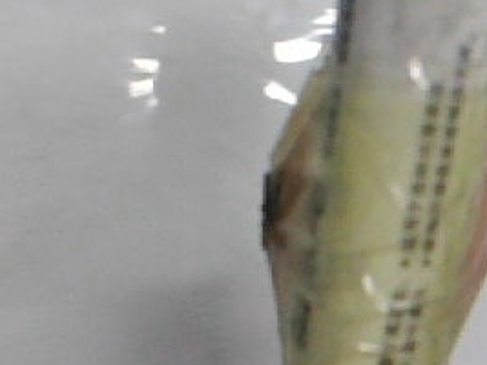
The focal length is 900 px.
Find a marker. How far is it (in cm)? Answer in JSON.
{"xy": [382, 199], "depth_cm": 8.5}
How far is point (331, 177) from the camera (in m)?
0.09
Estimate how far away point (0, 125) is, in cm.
16.6
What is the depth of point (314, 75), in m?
0.09
